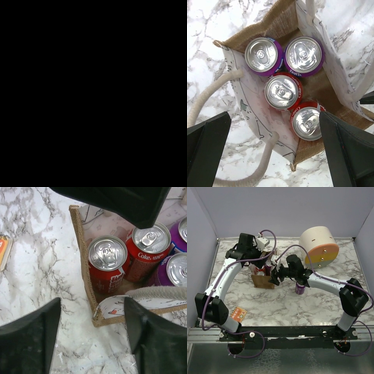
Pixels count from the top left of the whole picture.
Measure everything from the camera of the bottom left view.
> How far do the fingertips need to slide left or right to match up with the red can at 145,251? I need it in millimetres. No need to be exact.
70 millimeters to the right
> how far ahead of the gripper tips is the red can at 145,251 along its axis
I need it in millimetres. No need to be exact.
around 79 millimeters
